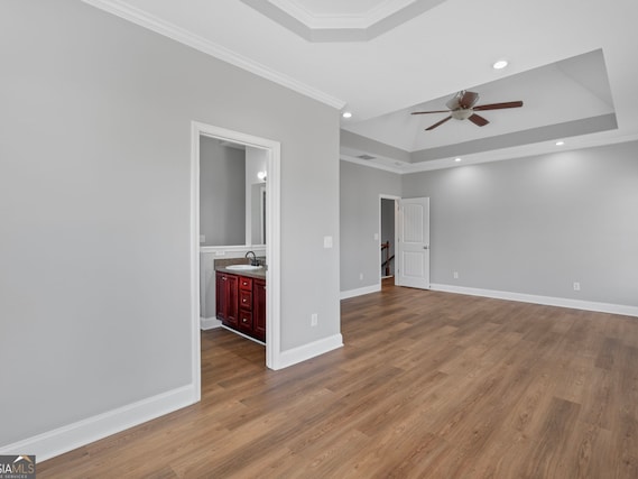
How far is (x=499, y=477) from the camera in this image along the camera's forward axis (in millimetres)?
1700

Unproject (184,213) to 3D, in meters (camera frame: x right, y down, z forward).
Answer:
(-1.03, -0.20, 2.40)

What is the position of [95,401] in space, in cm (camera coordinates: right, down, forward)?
(-144, 104, 202)

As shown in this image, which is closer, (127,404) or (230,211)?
(127,404)

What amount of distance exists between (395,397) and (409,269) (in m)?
5.20

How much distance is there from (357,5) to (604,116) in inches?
181

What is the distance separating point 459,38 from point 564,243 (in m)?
4.76

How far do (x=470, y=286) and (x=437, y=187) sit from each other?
230 centimetres

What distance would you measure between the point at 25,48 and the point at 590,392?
4.69m

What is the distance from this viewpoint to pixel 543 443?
6.48 ft

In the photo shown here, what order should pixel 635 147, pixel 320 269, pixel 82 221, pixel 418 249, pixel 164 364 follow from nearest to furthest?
pixel 82 221 → pixel 164 364 → pixel 320 269 → pixel 635 147 → pixel 418 249

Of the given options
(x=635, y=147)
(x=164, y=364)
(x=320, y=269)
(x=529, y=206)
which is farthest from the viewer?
(x=529, y=206)

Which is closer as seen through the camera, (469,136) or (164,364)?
(164,364)

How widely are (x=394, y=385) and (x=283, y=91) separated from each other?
2.96m

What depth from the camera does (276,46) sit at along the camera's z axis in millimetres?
2536

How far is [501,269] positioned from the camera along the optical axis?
20.1ft

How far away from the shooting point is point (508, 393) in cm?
261

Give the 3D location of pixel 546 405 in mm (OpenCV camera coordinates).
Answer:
(1794, 1307, 2415)

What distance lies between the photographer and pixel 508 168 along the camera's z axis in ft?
19.8

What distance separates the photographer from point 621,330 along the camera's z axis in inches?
165

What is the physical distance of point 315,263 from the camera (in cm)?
340

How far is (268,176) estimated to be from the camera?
119 inches

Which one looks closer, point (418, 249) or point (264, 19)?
point (264, 19)
